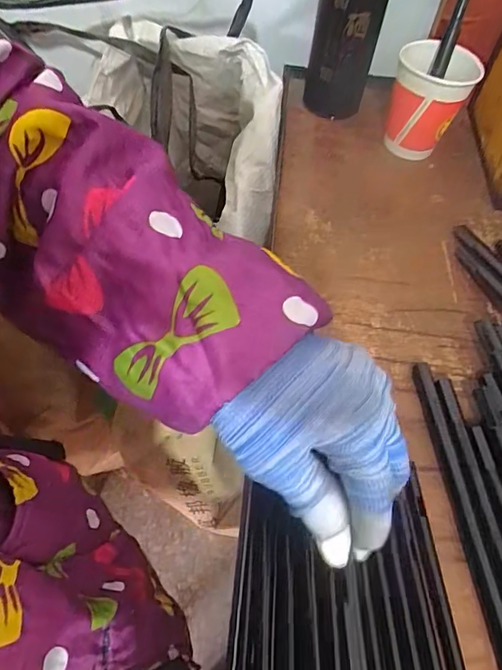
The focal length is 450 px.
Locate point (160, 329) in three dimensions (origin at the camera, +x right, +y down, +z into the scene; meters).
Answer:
(-0.038, -0.002, 0.190)

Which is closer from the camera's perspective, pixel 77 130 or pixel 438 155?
pixel 77 130

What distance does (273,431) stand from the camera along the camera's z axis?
18.2 cm

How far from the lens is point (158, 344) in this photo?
190 mm

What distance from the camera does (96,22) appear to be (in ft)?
1.70

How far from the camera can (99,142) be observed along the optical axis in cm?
21.8

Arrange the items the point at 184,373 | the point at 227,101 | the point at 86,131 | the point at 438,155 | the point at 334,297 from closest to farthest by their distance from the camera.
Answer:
the point at 184,373 < the point at 86,131 < the point at 334,297 < the point at 438,155 < the point at 227,101

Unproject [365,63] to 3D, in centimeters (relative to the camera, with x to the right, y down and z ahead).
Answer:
(12.1, -28.6, 47.8)

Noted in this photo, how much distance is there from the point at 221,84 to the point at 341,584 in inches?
19.80

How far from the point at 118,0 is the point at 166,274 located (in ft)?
1.43

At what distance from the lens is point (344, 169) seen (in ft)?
1.48

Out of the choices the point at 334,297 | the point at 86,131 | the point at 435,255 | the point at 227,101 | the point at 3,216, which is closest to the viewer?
the point at 86,131

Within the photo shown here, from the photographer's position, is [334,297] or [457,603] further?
[334,297]

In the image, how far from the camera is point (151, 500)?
2.855 feet

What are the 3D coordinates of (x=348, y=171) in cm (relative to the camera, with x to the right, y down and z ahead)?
(9.6, -16.2, 44.8)

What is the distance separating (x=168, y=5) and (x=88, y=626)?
558mm

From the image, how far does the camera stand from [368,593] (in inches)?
9.59

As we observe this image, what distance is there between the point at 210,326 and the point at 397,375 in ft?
0.63

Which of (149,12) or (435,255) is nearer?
(435,255)

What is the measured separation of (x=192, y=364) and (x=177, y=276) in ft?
0.12

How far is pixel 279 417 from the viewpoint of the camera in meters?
0.18

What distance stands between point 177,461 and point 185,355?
0.47m

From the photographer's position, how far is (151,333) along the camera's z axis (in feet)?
0.63
